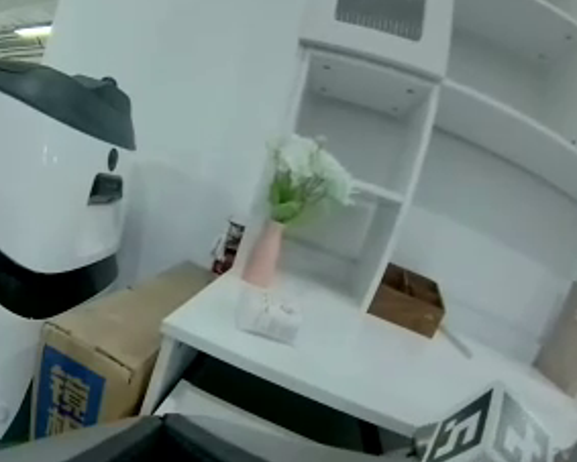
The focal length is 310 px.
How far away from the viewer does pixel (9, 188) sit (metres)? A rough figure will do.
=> 0.37m
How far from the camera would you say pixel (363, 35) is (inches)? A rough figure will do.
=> 24in
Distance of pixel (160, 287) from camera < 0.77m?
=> Yes
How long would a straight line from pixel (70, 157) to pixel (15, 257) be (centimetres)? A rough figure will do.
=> 21cm
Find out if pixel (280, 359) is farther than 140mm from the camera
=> Yes
